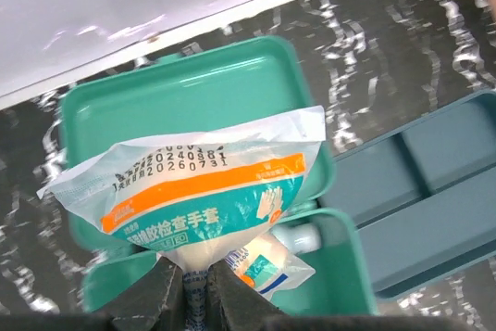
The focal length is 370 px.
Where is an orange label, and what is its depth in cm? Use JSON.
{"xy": [263, 171], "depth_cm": 11.7}
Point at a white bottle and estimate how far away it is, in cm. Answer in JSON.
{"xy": [302, 239], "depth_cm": 36.4}
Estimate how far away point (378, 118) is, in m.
0.400
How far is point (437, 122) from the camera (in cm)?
39.3
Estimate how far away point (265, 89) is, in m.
0.335
